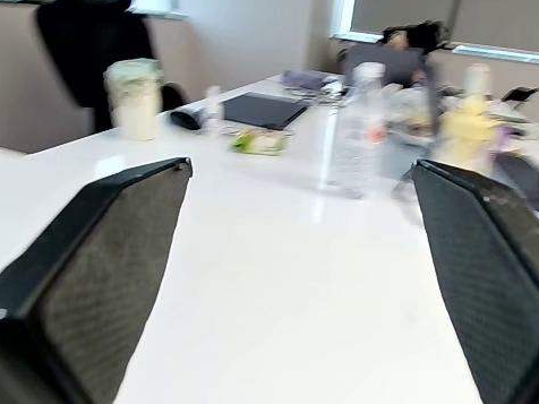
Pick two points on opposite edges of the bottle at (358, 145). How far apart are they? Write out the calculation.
True size ≈ 22.0 cm
Endpoints: (351, 197), (370, 62)
Size in pixels = √((370 − 351)² + (197 − 62)²) = 136 px
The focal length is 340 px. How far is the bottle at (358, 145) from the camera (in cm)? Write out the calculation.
Depth = focal length × true size / size in pixels = 340 × 22.0 / 136 = 55.0 cm
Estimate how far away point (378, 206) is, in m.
0.547
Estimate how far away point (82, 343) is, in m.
0.056
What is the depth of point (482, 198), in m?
0.067
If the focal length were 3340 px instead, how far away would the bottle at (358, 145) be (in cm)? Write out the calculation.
Depth = focal length × true size / size in pixels = 3340 × 22.0 / 136 = 540.3 cm
